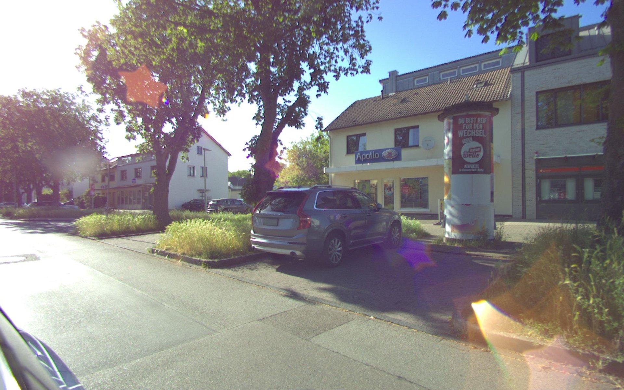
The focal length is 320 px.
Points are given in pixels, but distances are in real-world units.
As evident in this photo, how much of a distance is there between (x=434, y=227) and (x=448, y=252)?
5801mm

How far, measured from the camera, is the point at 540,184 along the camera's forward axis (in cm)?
1573

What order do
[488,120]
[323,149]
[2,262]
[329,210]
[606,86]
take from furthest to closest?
[323,149], [488,120], [2,262], [329,210], [606,86]

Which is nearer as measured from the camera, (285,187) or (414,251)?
(285,187)

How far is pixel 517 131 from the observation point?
1633 cm

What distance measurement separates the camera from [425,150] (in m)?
19.2

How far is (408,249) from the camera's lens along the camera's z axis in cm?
875

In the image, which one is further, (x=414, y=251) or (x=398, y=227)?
(x=398, y=227)

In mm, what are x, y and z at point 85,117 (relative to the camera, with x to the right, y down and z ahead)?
(-19978, -6737, 29286)

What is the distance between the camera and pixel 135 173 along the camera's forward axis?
44.1 metres

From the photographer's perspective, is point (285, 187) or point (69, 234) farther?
point (69, 234)

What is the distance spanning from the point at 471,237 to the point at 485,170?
190 centimetres

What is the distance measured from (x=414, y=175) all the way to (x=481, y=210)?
10.7 m

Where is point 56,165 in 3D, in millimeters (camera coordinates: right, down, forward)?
(-22222, -2453, 28744)

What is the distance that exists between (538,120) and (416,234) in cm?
1075

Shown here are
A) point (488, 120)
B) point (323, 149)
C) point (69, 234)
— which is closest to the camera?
point (488, 120)

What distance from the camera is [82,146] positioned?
1223 inches

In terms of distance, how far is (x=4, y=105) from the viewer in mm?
27784

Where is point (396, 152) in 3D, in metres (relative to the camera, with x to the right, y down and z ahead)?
(5.18, -2.34, 18.78)

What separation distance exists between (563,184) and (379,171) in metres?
9.40

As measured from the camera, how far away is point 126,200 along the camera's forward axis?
1728 inches

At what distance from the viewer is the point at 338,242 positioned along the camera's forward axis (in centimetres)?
709

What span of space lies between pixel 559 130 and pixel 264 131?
14310 mm
